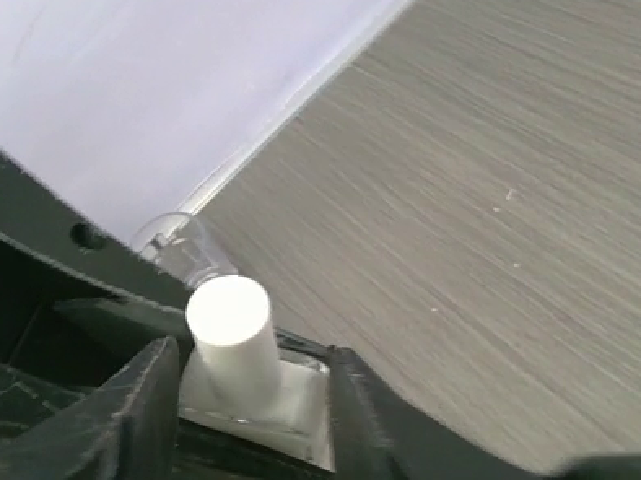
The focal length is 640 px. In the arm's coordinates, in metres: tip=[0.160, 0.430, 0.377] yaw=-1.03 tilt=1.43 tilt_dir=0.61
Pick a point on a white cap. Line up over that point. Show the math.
White cap: pixel (228, 308)
Spot straight below the gripper: (253, 364)
Error right in the image ≈ 0.011 m (as if seen from straight overhead; perspective puts the point's pixel left of the landing spot)
Error up in the image ≈ -0.003 m
Image right, in the arm's axes = (cos(yaw), sin(yaw)) = (cos(-1.03), sin(-1.03)) = (0.515, -0.857)
Image up, in the arm's axes = (-sin(yaw), cos(yaw)) = (0.857, 0.515)
Move = error right × image right + error up × image up = 0.011 × (0.515, -0.857) + (-0.003) × (0.857, 0.515) = (0.003, -0.011) m
New position = tip + move = (0.160, 0.430) + (0.003, -0.011) = (0.163, 0.419) m
Distance to move = √(0.003² + (-0.011)²) = 0.011 m
Lined up before moving (within 0.02 m)? 0.011 < 0.02, so yes
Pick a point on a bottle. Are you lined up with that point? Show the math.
Bottle: pixel (257, 392)
Spot straight below the gripper: (253, 364)
Error right in the image ≈ 0.006 m
Error up in the image ≈ -0.012 m
Image right, in the arm's axes = (cos(yaw), sin(yaw)) = (cos(-1.03), sin(-1.03)) = (0.515, -0.857)
Image up, in the arm's axes = (-sin(yaw), cos(yaw)) = (0.857, 0.515)
Move = error right × image right + error up × image up = 0.006 × (0.515, -0.857) + (-0.012) × (0.857, 0.515) = (-0.007, -0.011) m
New position = tip + move = (0.160, 0.430) + (-0.007, -0.011) = (0.153, 0.419) m
Distance to move = √((-0.007)² + (-0.011)²) = 0.013 m
Lined up (within 0.02 m)? 0.013 < 0.02, so yes
